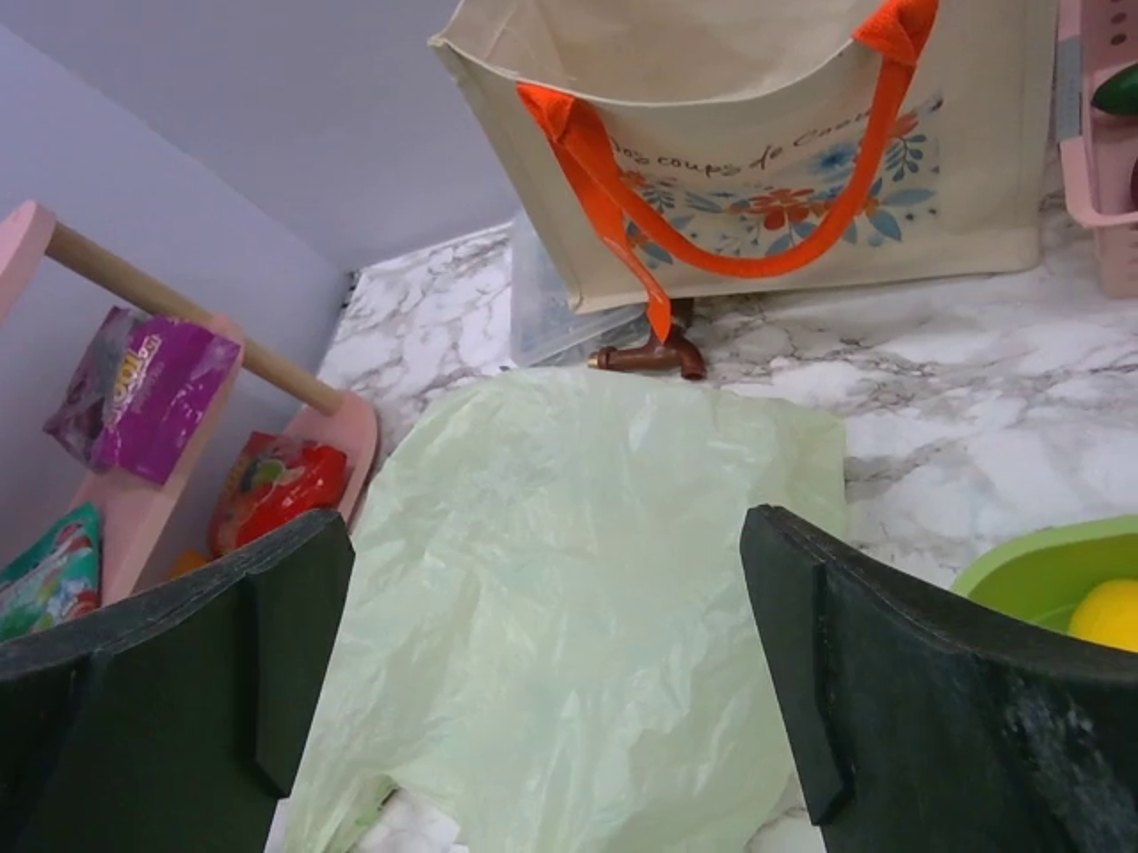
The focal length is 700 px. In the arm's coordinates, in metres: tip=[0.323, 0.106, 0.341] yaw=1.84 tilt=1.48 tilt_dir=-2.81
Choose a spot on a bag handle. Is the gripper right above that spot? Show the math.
Bag handle: at (898, 27)
Where the gripper would land: (890, 747)
Gap right in the picture ≈ 0.115 m
Gap up in the picture ≈ 0.236 m
Picture right, in the arm's axes = (cos(yaw), sin(yaw)) = (cos(1.84), sin(1.84)) = (-0.266, 0.964)
Picture up, in the arm's axes = (-sin(yaw), cos(yaw)) = (-0.964, -0.266)
Move = gap right × picture right + gap up × picture up = 0.115 × (-0.266, 0.964) + 0.236 × (-0.964, -0.266) = (-0.258, 0.048) m
Target = tip + move = (0.323, 0.106) + (-0.258, 0.048) = (0.065, 0.154) m
Distance to move = √((-0.258)² + 0.048²) = 0.262 m
Lined up (within 0.02 m)? 0.262 ≥ 0.02, so no
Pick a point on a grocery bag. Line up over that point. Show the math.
Grocery bag: at (713, 146)
Where the gripper would land: (890, 747)
Gap right in the picture ≈ 0.021 m (measured parallel to the ground, though from here the point appears left of the landing spot)
Gap up in the picture ≈ 0.270 m
Picture right, in the arm's axes = (cos(yaw), sin(yaw)) = (cos(1.84), sin(1.84)) = (-0.266, 0.964)
Picture up, in the arm's axes = (-sin(yaw), cos(yaw)) = (-0.964, -0.266)
Move = gap right × picture right + gap up × picture up = 0.021 × (-0.266, 0.964) + 0.270 × (-0.964, -0.266) = (-0.266, -0.052) m
Target = tip + move = (0.323, 0.106) + (-0.266, -0.052) = (0.057, 0.054) m
Distance to move = √((-0.266)² + (-0.052)²) = 0.271 m
Lined up before the move (within 0.02 m)? 0.271 ≥ 0.02, so no
